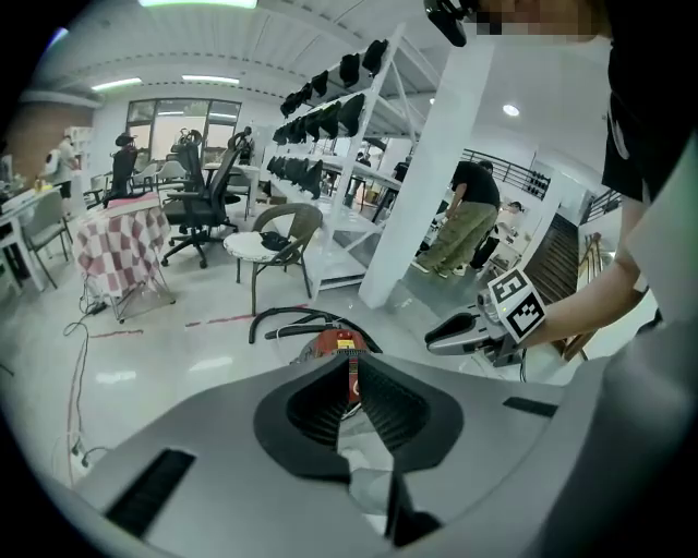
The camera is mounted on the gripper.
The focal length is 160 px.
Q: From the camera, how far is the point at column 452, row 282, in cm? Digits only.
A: 182.0
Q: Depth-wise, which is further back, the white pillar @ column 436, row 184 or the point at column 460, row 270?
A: point at column 460, row 270
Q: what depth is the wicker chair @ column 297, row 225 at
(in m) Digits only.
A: 1.117
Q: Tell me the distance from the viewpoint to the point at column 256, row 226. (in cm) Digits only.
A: 107.2
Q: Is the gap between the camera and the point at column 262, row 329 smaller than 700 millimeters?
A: no
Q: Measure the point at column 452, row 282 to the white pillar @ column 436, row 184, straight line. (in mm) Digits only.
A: 1299
